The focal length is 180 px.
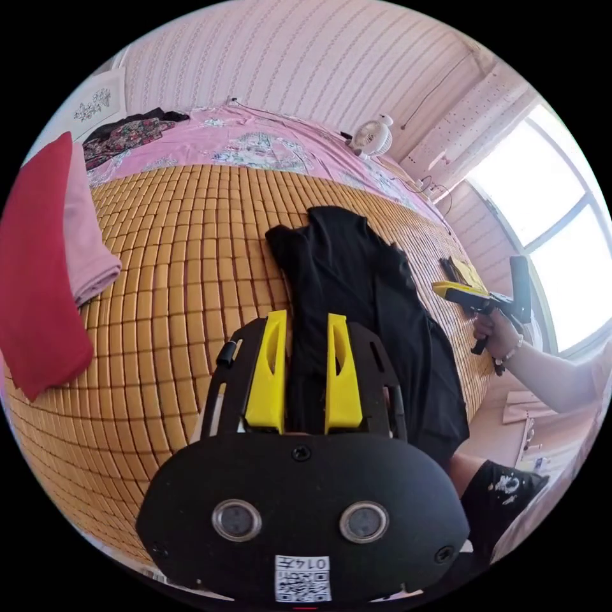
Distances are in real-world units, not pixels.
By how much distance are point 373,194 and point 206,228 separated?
60.7 centimetres

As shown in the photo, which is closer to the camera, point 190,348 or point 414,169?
point 190,348

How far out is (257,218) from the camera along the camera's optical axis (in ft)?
1.014

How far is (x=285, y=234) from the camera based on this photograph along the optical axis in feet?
0.911

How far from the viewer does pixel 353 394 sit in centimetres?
6.9

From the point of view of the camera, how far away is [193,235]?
0.242 metres

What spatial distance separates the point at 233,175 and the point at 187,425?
499mm

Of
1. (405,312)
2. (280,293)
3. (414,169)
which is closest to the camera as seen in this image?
(280,293)

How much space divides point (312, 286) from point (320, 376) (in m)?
0.129

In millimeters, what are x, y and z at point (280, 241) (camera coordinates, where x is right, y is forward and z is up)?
(-48, 279, 115)

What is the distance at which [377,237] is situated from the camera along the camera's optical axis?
1.345ft

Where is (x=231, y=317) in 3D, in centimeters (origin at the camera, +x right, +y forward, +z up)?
(-10.3, 22.4, -0.7)

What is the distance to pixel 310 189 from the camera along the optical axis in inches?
16.56

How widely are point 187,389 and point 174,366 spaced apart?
3.2 cm

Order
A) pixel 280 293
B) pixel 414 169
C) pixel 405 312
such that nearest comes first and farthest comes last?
1. pixel 280 293
2. pixel 405 312
3. pixel 414 169

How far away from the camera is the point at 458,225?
4.031ft

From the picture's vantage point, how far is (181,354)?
0.182 metres

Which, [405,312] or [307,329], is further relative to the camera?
[405,312]

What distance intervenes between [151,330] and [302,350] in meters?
0.201

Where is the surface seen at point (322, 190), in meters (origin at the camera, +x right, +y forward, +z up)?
(0.038, 0.439, 0.341)

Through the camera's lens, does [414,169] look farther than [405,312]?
Yes

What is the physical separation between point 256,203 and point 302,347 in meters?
0.306

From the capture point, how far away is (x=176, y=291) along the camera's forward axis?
0.671ft
